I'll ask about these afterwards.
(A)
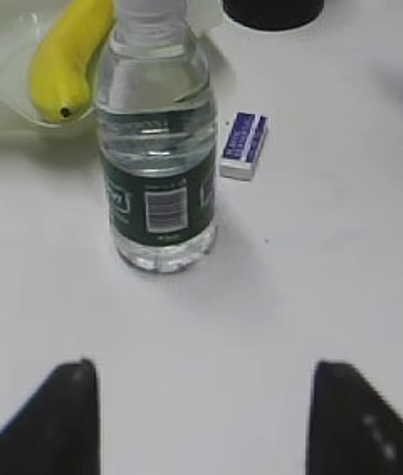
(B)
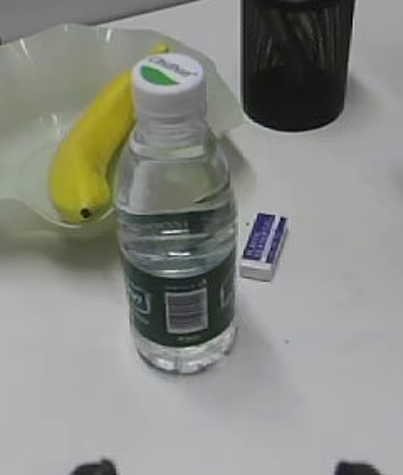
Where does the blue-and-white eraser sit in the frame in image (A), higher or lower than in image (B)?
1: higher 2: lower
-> 1
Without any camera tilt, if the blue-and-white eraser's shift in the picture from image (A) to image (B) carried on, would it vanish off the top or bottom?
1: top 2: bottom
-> 2
